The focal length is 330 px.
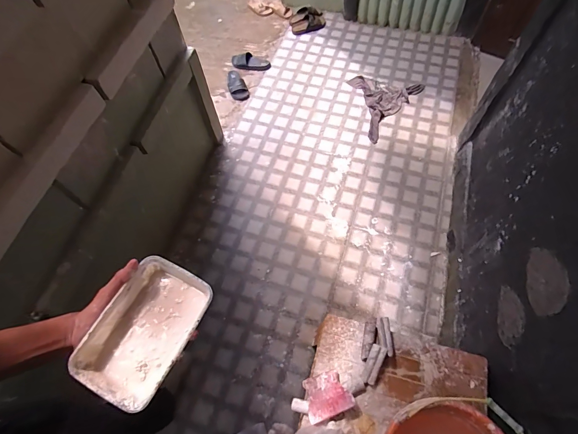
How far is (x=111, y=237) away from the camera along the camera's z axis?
40.65 inches

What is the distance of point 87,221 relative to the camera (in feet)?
3.158

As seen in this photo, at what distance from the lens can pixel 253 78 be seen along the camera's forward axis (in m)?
1.932

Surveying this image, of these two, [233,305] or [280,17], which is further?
[280,17]

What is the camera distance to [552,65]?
99.3 cm

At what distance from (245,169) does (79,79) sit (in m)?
0.912

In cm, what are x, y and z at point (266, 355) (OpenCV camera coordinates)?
(-9.0, 54.4, 128.8)

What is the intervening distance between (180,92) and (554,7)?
4.224ft

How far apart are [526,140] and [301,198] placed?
0.905 m

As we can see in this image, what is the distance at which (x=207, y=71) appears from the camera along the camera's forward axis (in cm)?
196.0

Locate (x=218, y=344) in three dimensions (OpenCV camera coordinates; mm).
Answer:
(-282, 508, 1302)

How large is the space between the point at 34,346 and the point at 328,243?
1202 mm

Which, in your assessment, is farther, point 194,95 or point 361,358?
point 194,95

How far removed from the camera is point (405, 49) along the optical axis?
2008 mm

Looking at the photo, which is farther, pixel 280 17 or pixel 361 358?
pixel 280 17

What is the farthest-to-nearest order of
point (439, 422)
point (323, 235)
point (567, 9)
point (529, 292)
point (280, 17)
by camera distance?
1. point (280, 17)
2. point (323, 235)
3. point (567, 9)
4. point (529, 292)
5. point (439, 422)

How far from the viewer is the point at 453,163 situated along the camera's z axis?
65.09 inches

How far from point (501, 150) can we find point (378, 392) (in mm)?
947

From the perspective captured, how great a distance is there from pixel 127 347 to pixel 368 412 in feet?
2.166

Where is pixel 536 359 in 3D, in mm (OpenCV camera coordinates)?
(557, 321, 736)

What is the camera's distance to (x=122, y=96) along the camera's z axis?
3.264 ft

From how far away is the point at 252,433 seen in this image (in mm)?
1129

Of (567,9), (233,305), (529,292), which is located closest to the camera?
(529,292)
